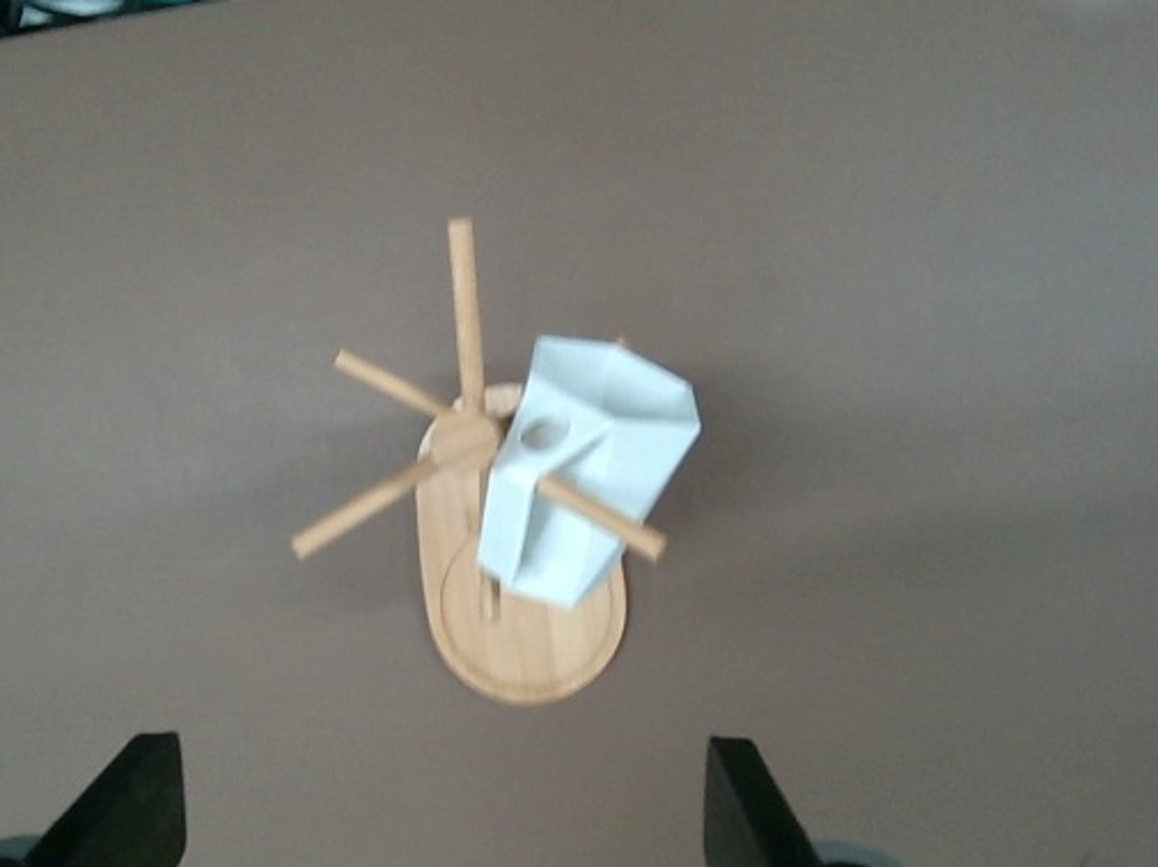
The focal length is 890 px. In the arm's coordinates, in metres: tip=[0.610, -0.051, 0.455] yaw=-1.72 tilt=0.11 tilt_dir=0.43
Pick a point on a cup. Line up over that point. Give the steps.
Cup: pixel (590, 473)
Spot straight below the gripper: (527, 545)
Offset right in the picture ≈ 0.035 m
Offset up in the picture ≈ 0.054 m
Picture right, in the arm's axes = (cos(yaw), sin(yaw)) = (cos(-1.72), sin(-1.72)) = (-0.149, -0.989)
Picture up, in the arm's axes = (-sin(yaw), cos(yaw)) = (0.989, -0.149)
Move = offset right · picture right + offset up · picture up = 0.035 · (-0.149, -0.989) + 0.054 · (0.989, -0.149) = (0.048, -0.043) m
New position = tip + move = (0.610, -0.051) + (0.048, -0.043) = (0.658, -0.094) m
Distance to move = √(0.048² + (-0.043)²) = 0.064 m
Lined up before the move (within 0.02 m)? 0.064 ≥ 0.02, so no
